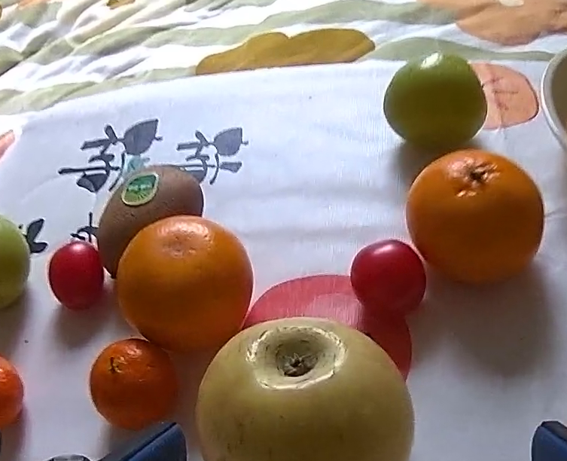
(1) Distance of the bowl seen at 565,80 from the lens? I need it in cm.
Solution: Roughly 29.7 cm
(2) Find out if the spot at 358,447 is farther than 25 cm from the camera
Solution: No
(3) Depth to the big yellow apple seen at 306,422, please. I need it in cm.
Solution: Roughly 15.3 cm
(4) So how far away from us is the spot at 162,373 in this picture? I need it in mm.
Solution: Roughly 215 mm
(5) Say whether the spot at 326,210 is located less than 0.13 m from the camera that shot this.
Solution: No
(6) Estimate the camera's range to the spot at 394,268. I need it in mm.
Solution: Roughly 228 mm
